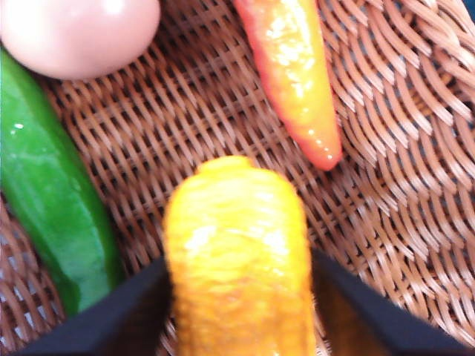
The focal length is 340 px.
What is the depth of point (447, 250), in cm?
12.6
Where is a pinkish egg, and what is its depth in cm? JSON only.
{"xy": [75, 33], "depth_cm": 12.2}
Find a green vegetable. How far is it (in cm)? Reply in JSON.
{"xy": [52, 215], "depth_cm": 12.6}
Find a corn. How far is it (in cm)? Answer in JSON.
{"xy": [237, 253], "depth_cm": 9.2}
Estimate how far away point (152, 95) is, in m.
0.154
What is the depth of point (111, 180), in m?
0.152
